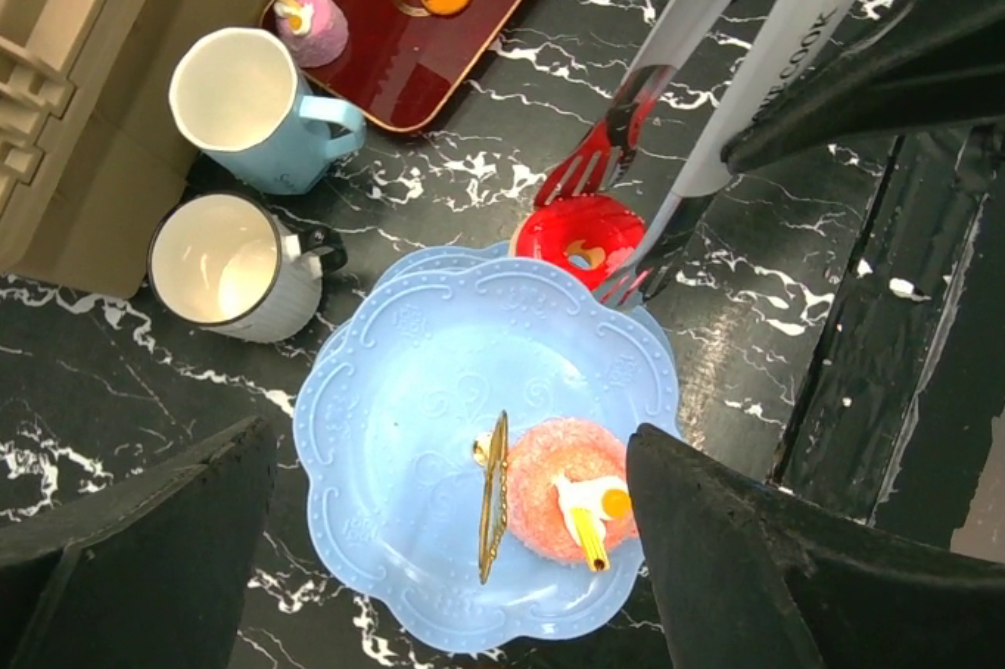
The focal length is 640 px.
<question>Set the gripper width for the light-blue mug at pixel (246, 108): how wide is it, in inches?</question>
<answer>Approx. 2.9 in.</answer>
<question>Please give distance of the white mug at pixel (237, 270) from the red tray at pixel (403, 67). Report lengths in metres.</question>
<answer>Approx. 0.221 m.</answer>
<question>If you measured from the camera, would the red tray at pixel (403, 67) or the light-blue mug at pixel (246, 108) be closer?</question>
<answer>The light-blue mug.</answer>
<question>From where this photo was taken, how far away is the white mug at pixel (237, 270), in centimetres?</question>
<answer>Approx. 40.0 cm.</answer>
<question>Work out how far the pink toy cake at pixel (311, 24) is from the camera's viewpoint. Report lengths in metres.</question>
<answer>Approx. 0.478 m.</answer>
